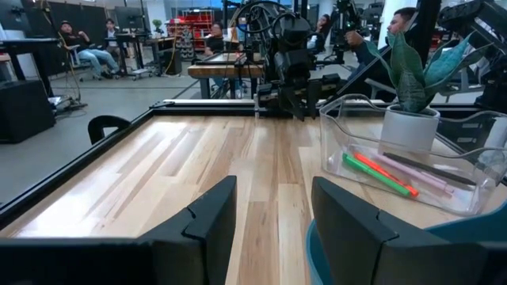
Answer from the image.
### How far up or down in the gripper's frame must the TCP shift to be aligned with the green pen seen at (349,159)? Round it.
It's 5 in down.

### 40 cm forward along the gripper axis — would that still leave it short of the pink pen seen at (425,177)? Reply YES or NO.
NO

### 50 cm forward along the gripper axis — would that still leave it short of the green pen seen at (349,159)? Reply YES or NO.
NO

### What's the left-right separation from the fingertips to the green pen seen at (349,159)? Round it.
About 6 in right.

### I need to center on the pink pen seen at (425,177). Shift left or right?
Right.

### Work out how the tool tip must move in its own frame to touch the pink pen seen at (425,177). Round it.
Shift 11 in right, 5 in down and 11 in forward.

